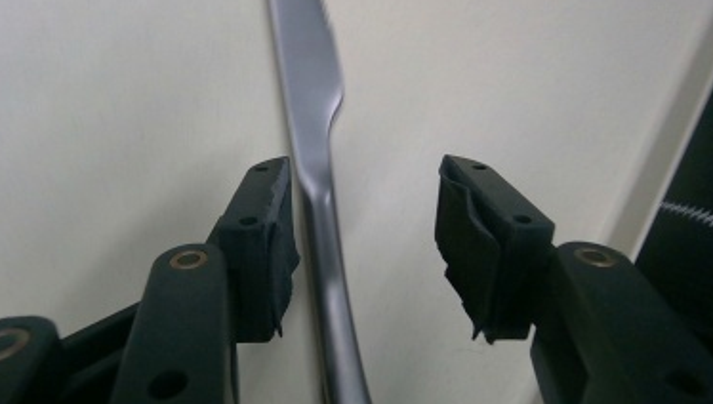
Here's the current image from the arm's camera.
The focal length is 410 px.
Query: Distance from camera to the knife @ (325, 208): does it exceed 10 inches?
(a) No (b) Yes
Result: a
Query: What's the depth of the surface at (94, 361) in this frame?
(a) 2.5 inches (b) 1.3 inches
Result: a
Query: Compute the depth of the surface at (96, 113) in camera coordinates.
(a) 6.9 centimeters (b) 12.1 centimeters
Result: b
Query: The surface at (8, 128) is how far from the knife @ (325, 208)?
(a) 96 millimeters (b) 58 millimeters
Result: a
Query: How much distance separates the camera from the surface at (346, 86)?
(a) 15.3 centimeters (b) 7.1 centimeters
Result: a
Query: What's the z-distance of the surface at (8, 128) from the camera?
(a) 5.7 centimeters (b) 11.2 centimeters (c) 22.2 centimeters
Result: b
